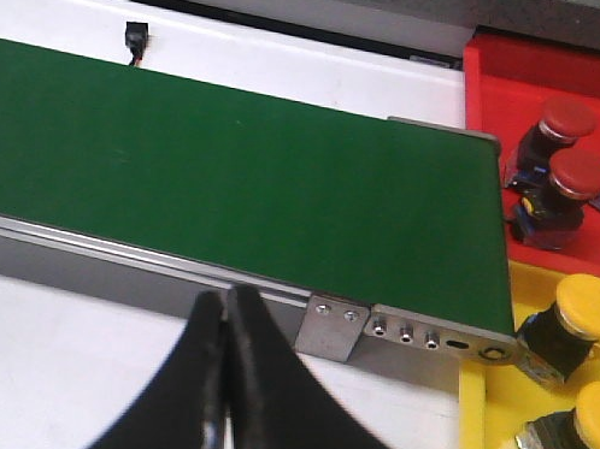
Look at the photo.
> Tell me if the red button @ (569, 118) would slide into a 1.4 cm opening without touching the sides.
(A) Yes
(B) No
B
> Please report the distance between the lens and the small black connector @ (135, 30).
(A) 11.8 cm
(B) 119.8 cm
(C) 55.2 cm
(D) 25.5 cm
C
